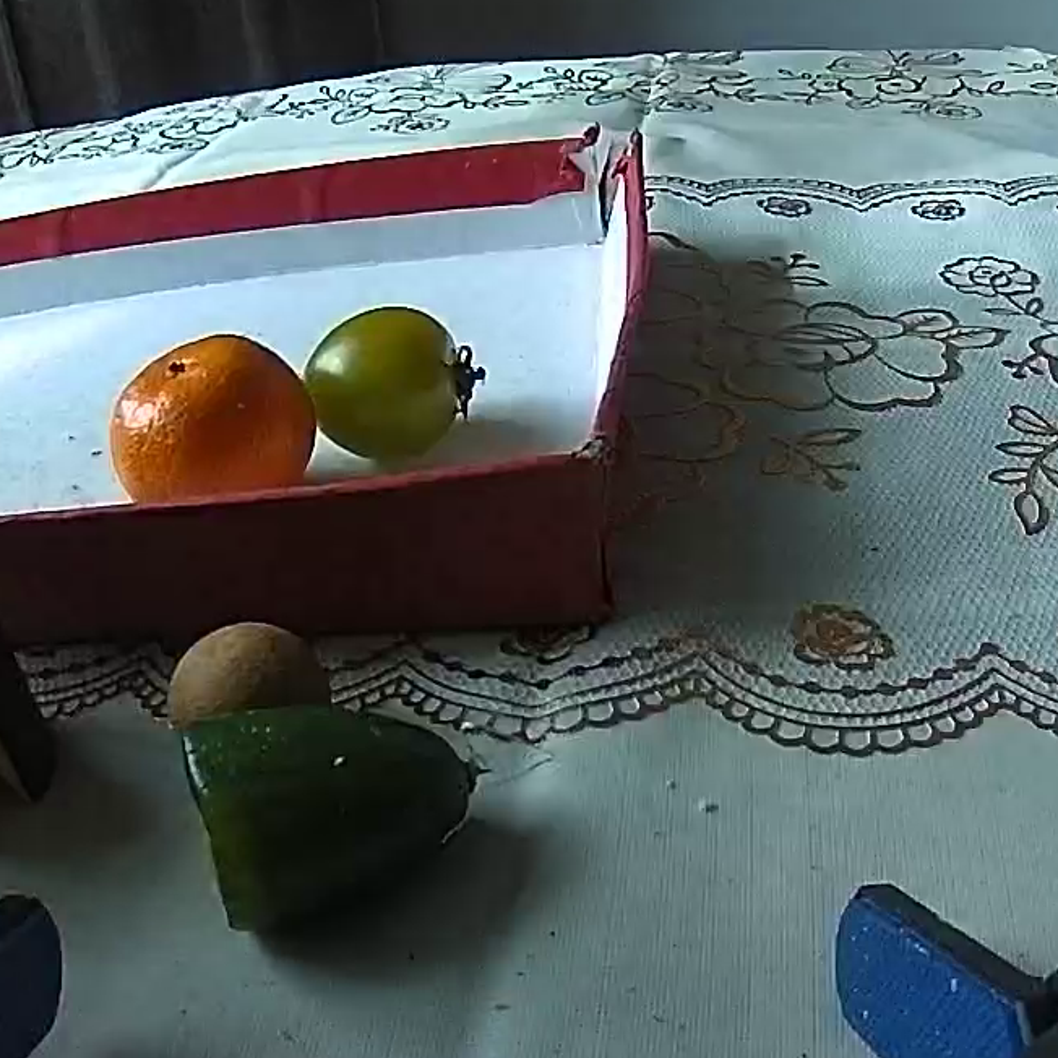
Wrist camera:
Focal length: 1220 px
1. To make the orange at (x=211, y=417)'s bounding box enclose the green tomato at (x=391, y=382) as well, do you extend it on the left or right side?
Right
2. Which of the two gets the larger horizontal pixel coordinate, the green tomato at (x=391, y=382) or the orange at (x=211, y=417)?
The green tomato
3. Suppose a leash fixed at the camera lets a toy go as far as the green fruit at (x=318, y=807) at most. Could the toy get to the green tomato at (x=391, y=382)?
No
